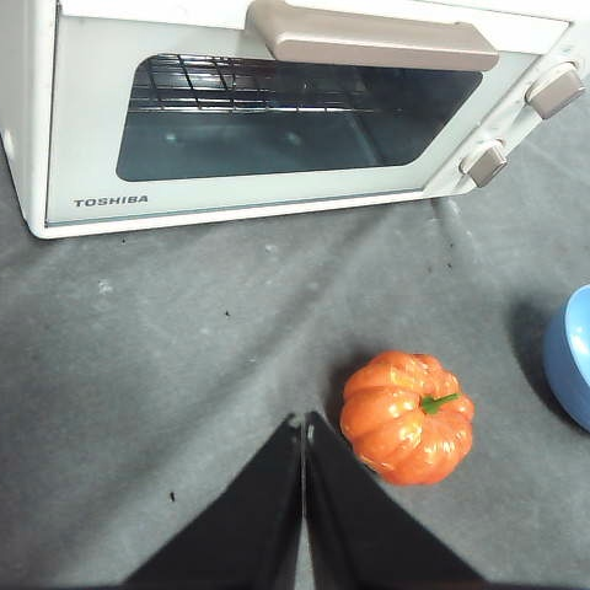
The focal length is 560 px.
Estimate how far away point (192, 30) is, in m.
0.236
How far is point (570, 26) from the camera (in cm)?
33.5
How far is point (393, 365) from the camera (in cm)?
35.2
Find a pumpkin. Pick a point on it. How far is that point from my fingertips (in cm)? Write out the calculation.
Where the fingertips would meet: at (308, 429), depth ≈ 12.3 cm
Pumpkin: at (408, 412), depth ≈ 33.5 cm
Ahead = object depth - fingertip depth = 33.5 - 12.3 = 21.2 cm
Right of the fingertips ≈ 6.2 cm
Down from the fingertips ≈ 4.0 cm
Straight-line distance = √(ahead² + right² + down²) = √(21.2² + 6.2² + 4.0²) = 22.4 cm
